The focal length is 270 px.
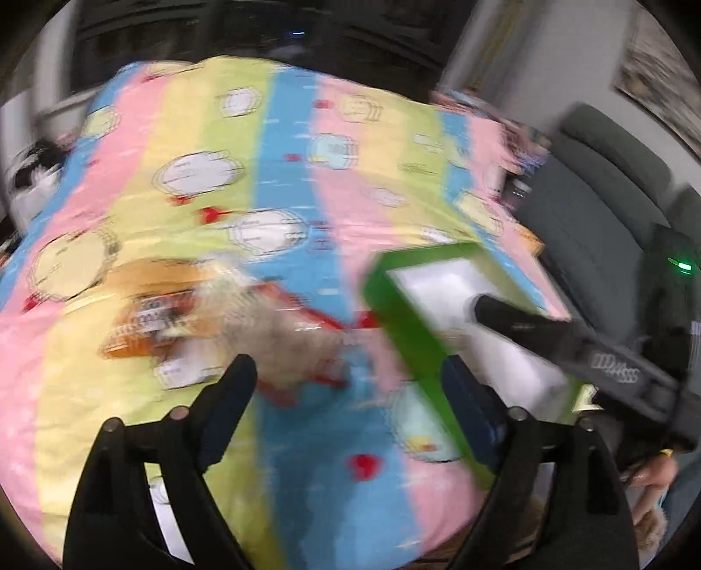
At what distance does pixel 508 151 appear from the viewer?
66.1 cm

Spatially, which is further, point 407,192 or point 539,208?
point 539,208

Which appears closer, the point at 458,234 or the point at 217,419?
the point at 217,419

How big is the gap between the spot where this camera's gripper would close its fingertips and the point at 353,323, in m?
0.16

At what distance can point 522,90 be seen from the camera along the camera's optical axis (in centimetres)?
93.5

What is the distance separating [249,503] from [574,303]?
2.899 feet

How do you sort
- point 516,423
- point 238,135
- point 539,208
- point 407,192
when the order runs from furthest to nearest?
point 539,208 > point 407,192 > point 238,135 > point 516,423

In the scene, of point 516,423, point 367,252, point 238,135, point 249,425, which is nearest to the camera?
point 516,423

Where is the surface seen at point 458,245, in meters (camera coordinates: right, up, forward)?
(0.151, 0.058, 0.353)

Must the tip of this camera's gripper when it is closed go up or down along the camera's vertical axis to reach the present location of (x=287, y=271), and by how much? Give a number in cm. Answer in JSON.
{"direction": "up", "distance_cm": 5.3}

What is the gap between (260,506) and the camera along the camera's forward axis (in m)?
0.14

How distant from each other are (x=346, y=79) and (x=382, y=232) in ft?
3.71

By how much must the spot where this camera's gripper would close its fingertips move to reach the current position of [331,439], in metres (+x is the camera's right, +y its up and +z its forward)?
(-0.016, -0.093, 0.068)

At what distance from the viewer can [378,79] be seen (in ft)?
3.59

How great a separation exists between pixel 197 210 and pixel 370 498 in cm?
40.9

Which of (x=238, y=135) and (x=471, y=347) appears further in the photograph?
(x=238, y=135)

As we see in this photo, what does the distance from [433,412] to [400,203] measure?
0.42 meters

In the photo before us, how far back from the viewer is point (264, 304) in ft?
0.67

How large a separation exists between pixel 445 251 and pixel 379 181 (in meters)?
0.30

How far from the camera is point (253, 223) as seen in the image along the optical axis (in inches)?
13.97

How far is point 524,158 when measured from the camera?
67.1 cm

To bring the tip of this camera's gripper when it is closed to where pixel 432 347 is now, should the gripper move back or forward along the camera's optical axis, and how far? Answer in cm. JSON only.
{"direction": "forward", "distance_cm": 9.5}

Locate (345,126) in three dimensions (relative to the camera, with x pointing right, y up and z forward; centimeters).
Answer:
(-1.3, 37.6, 55.3)

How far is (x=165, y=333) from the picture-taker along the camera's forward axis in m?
0.17

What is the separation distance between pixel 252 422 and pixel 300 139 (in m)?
0.55

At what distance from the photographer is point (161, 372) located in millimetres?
188

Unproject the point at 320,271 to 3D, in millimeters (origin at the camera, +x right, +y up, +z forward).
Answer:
(-39, 19, 333)
